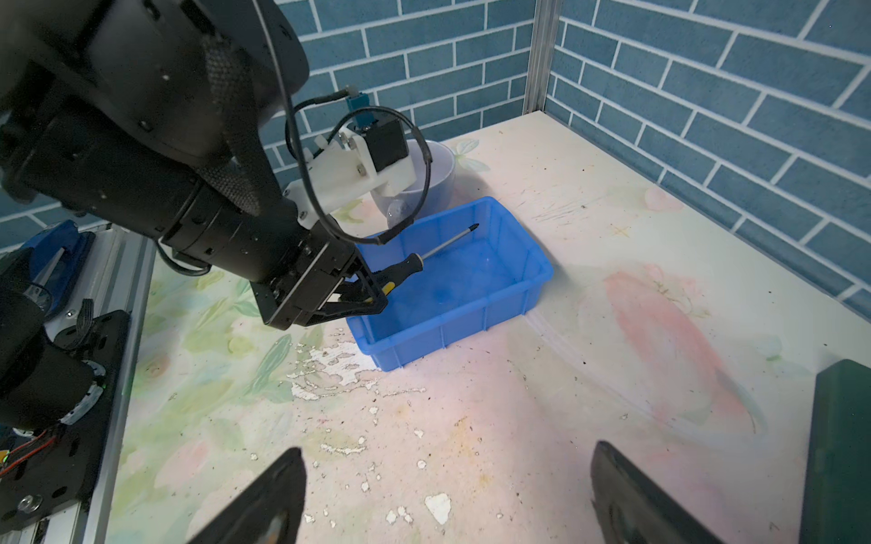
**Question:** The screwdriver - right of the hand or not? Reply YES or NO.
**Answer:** NO

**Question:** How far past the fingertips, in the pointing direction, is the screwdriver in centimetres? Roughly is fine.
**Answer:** approximately 19 cm

